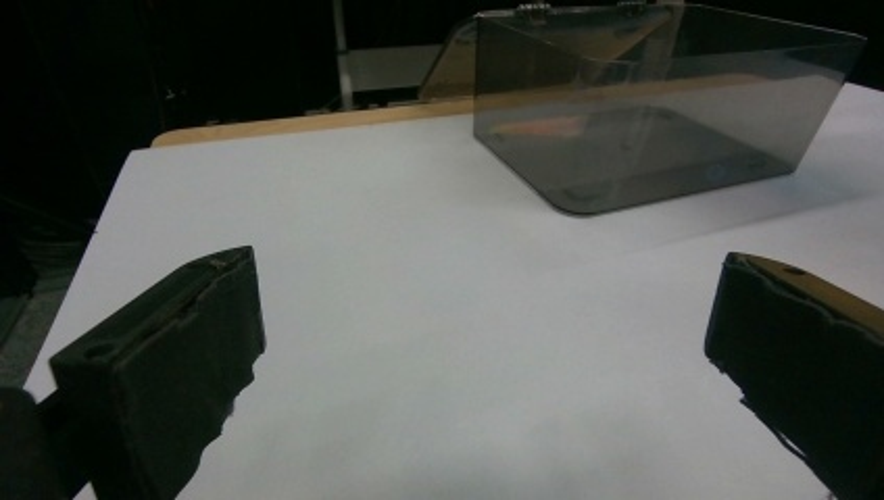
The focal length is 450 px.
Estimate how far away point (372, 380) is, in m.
0.194
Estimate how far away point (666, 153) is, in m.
0.291
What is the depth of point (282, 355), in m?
0.204
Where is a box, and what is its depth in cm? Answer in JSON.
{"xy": [649, 103], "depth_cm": 26.1}
